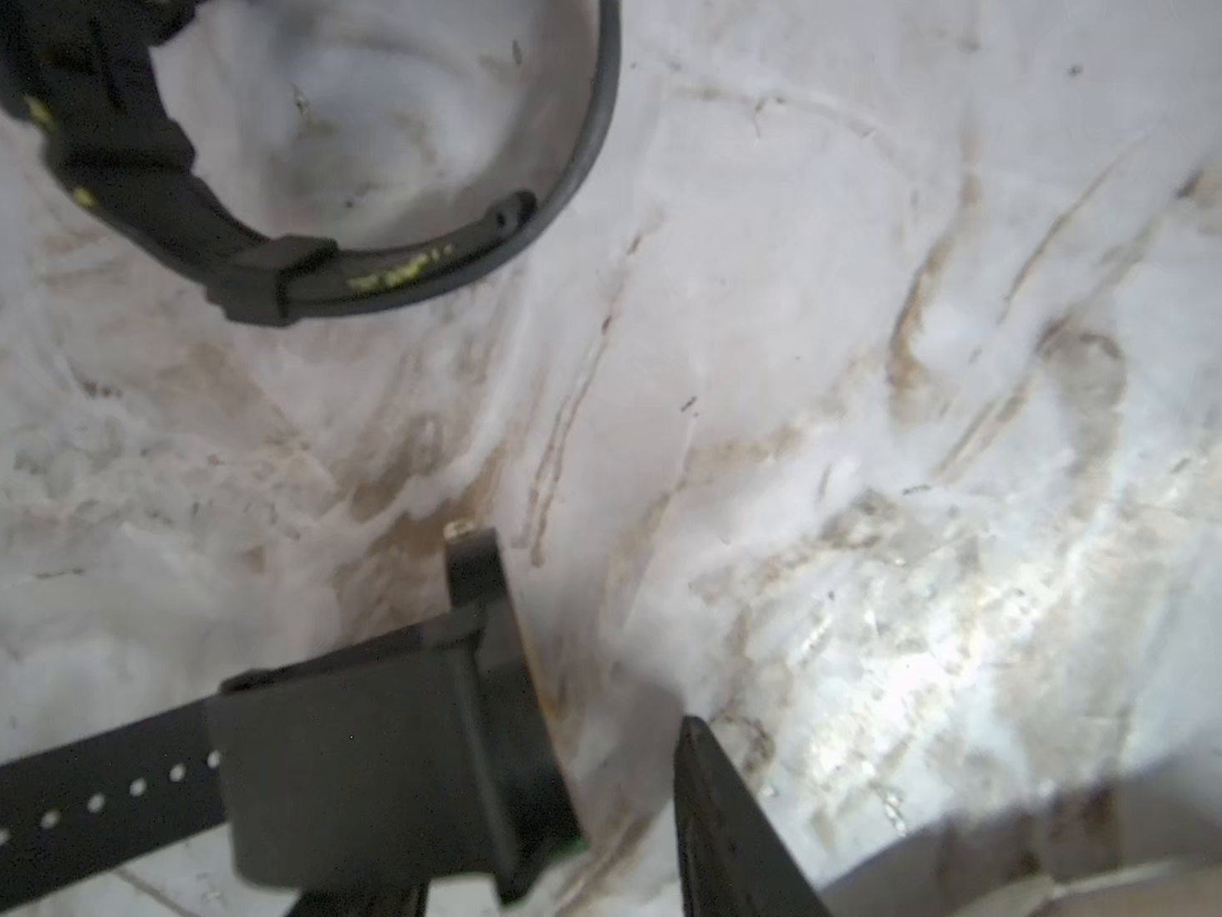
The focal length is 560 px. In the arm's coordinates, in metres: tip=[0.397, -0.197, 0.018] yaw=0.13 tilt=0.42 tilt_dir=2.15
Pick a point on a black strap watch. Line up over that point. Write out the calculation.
Black strap watch: pixel (61, 12)
Spot straight below the gripper: (549, 736)
Offset right in the image ≈ -0.057 m
Offset up in the image ≈ 0.102 m
Image right, in the arm's axes = (cos(yaw), sin(yaw)) = (cos(0.13), sin(0.13)) = (0.992, 0.130)
Image up, in the arm's axes = (-sin(yaw), cos(yaw)) = (-0.130, 0.992)
Move = offset right · image right + offset up · image up = -0.057 · (0.992, 0.130) + 0.102 · (-0.130, 0.992) = (-0.070, 0.094) m
Target = tip + move = (0.397, -0.197) + (-0.070, 0.094) = (0.327, -0.103) m
Distance to move = √((-0.070)² + 0.094²) = 0.117 m
Already lined up (within 0.02 m)? 0.117 ≥ 0.02, so no
